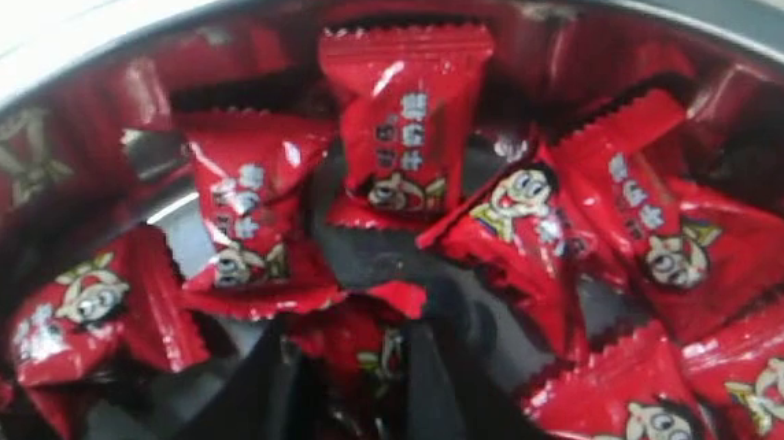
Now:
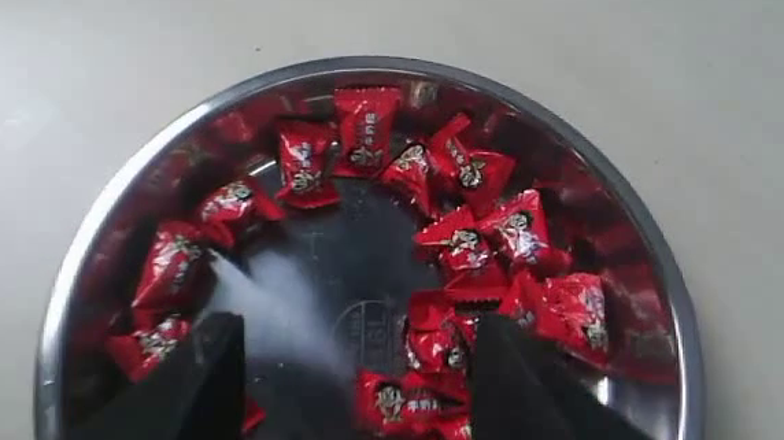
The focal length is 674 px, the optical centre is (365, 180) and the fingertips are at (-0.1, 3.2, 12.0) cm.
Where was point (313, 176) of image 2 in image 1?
[262, 256]
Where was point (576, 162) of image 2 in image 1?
out of view
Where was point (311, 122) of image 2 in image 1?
[270, 107]
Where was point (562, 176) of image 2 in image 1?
out of view
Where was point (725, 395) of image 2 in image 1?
out of view
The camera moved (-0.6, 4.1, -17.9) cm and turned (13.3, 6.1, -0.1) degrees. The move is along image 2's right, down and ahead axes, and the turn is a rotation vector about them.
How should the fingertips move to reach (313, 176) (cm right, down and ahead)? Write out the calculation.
Match in image 1: (262, 256)
Lens distortion: small
With the camera's turn undone = (262, 256) rotated by (-13.3, -6.1, 0.1) degrees = (178, 425)
Parallax in y = 425 - 176 = 249 px
Pixels from centre = 425 - 180 = 245 px
Depth = (focal length · move down - pixels from centre · move ahead) / parallax = (674 · 4.1 - 245 · (-17.9)) / 249 = (2763.4 - (-4385.5)) / 249 = 7148.9 / 249 = 28.7 cm
Right of the camera = (x - centre x) · depth / focal length = (313 - 365) · 28.7 / 674 = -2.2 cm
Down from the camera = (y - centre y) · depth / focal length = (176 - 180) · 28.7 / 674 = -0.2 cm
From the fingertips = (right, down, depth) - fingertips = (-2.2, -0.2, 28.7) - (-0.1, 3.2, 12.0) = (-2.1, -3.4, 16.7) cm
Would closing now pinch that exact spot? no
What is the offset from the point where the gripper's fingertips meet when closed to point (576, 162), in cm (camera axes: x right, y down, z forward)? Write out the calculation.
Match in image 1: out of view, so can't triangulate
Estimated depth ≈ 27.6 cm
Right of the camera = (x - centre x) · depth / focal length = (576 - 365) · 27.6 / 674 = 8.6 cm
Down from the camera = (y - centre y) · depth / focal length = (162 - 180) · 27.6 / 674 = -0.7 cm
From the fingertips = (right, down, depth) - fingertips = (8.6, -0.7, 27.6) - (-0.1, 3.2, 12.0) = (8.7, -3.9, 15.6) cm
Would closing now pinch that exact spot? no
